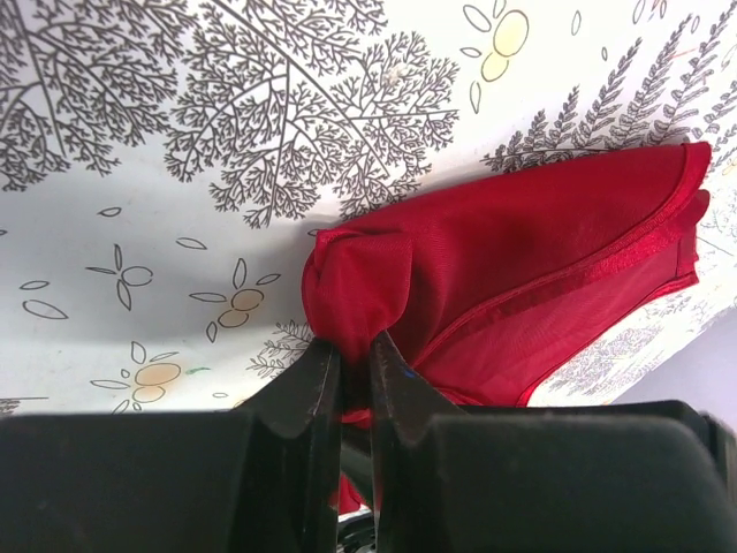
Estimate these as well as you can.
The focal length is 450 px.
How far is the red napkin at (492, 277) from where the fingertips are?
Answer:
5.5 centimeters.
